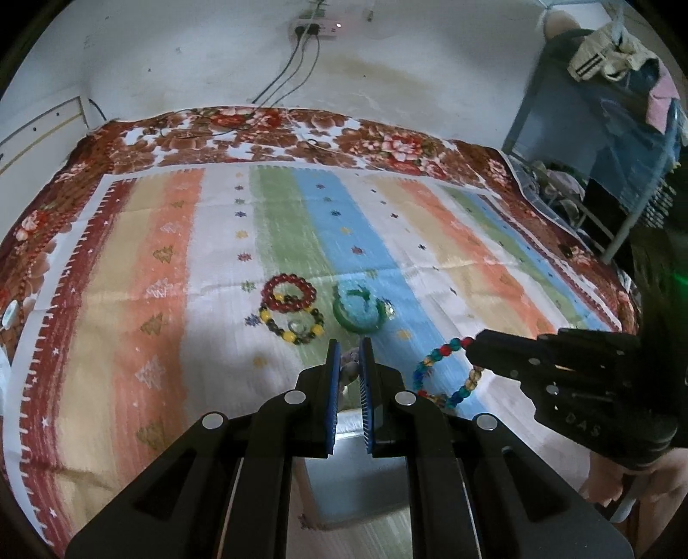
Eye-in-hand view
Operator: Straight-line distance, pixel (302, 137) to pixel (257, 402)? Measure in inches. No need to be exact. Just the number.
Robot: 33
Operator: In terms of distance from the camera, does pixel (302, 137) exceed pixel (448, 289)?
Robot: Yes
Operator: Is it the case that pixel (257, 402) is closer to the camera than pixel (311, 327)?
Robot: Yes
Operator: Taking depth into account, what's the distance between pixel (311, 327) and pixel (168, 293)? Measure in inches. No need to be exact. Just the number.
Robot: 8
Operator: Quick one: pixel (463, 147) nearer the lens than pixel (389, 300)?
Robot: No
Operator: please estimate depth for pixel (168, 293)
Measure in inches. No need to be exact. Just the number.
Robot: 12
